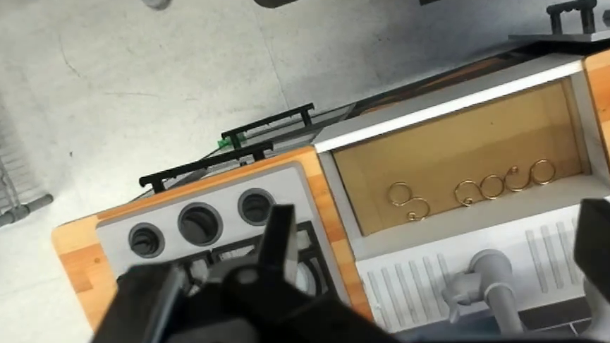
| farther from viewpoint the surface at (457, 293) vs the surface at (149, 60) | The surface at (149, 60). |
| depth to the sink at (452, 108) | 0.67 m. |
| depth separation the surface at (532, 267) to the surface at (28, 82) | 0.72 m. |
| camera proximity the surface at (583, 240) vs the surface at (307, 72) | The surface at (583, 240). |
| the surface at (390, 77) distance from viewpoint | 1.19 m. |
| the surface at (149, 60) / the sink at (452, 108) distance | 0.86 m. |
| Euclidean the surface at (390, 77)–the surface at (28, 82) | 0.90 m. |
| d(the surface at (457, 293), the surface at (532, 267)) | 0.11 m. |
